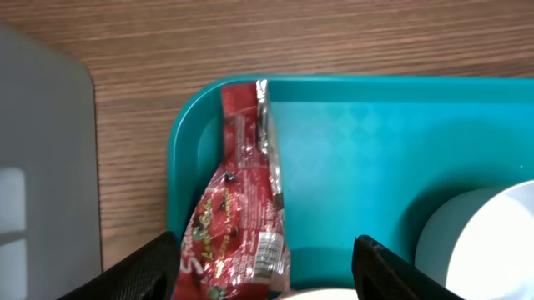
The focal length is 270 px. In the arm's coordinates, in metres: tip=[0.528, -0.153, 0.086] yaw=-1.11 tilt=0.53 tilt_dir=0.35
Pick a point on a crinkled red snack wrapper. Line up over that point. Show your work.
Crinkled red snack wrapper: pixel (238, 217)
Where the gripper would land: (258, 215)
Error right in the image ~ -0.012 m
Error up in the image ~ -0.002 m
Image right, in the arm's axes = (cos(yaw), sin(yaw)) = (cos(-1.11), sin(-1.11)) = (0.445, -0.896)
Image up, in the arm's axes = (-sin(yaw), cos(yaw)) = (0.896, 0.445)
Move = error right * image right + error up * image up = -0.012 * (0.445, -0.896) + (-0.002) * (0.896, 0.445) = (-0.007, 0.010) m
Target = tip + move = (0.528, -0.153) + (-0.007, 0.010) = (0.521, -0.143) m
Length of the move = sqrt((-0.007)**2 + 0.010**2) = 0.012 m
Already lined up (within 0.02 m)? 0.012 < 0.02, so yes
